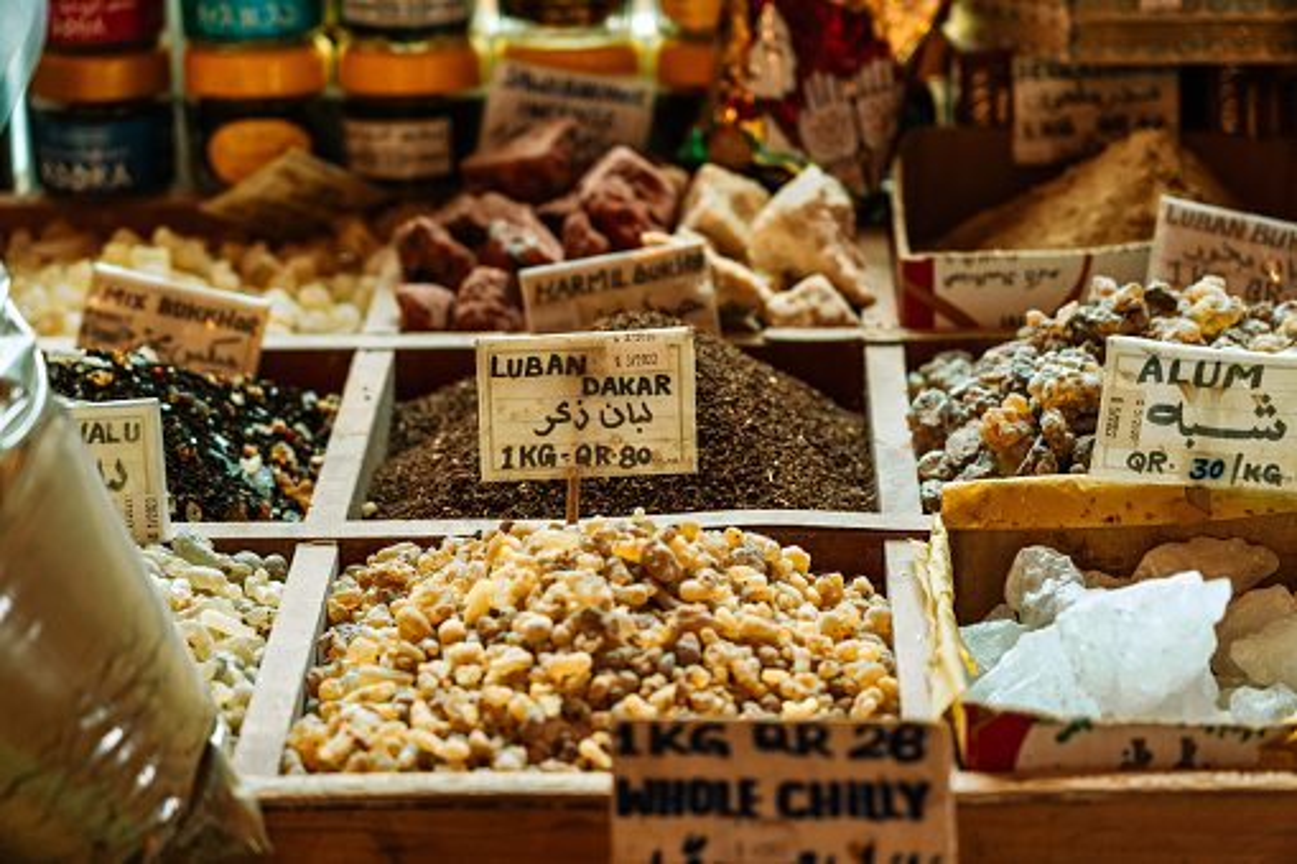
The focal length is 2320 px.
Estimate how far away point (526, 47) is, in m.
1.551
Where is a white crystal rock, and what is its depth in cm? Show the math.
Location: (1142, 640)
Endpoints: (1002, 663), (1229, 595)
Apparent size = sqrt((1229 - 1002)^2 + (663 - 595)^2) = 237 px
True size: about 9.4 cm
Distance from the camera = focal length * true size / apparent size = 2320 * 9.4 / 237 = 92.0 cm
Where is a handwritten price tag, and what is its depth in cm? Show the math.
Location: (587, 403)
Endpoints: (482, 409), (694, 401)
Apparent size = sqrt((694 - 482)^2 + (409 - 401)^2) = 212 px
True size: about 9.6 cm
Distance from the camera = focal length * true size / apparent size = 2320 * 9.6 / 212 = 105.1 cm
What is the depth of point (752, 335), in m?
1.336
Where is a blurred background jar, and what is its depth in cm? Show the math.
Location: (408, 110)
Endpoints: (408, 42), (408, 197)
Apparent size = 197 - 42 = 155 px
True size: about 10.3 cm
Distance from the camera = focal length * true size / apparent size = 2320 * 10.3 / 155 = 154.2 cm
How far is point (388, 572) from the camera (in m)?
1.058
